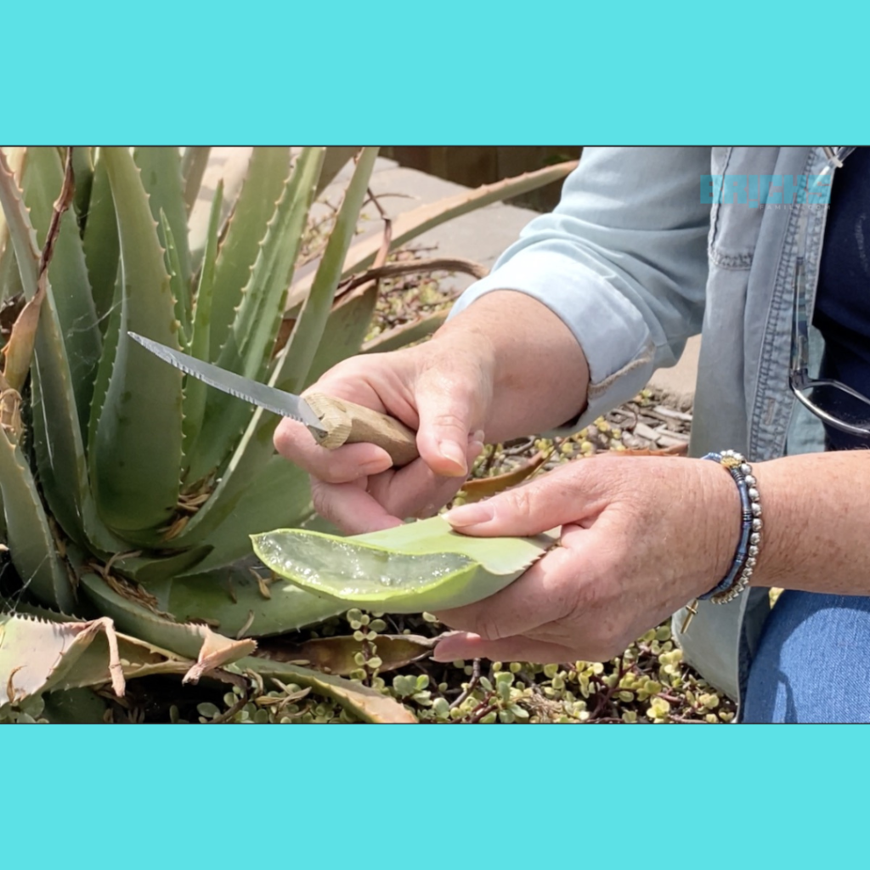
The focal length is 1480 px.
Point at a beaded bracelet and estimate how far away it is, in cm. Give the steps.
Pixel: (747, 533)
Edge pixels: (725, 603), (745, 459)
Size in the image = sqrt((745 - 725)**2 + (603 - 459)**2) = 145 px
Physical size ~ 8.1 cm
Distance = focal length * physical size / size in the image = 1480 * 8.1 / 145 = 82.7 cm
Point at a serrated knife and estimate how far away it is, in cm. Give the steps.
Pixel: (302, 409)
Edge pixels: (130, 334), (417, 451)
Size in the image = sqrt((417 - 130)**2 + (451 - 334)**2) = 310 px
Physical size ~ 17.2 cm
Distance = focal length * physical size / size in the image = 1480 * 17.2 / 310 = 82.1 cm
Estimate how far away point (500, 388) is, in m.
0.936
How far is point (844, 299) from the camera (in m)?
0.929
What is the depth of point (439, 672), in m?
1.122
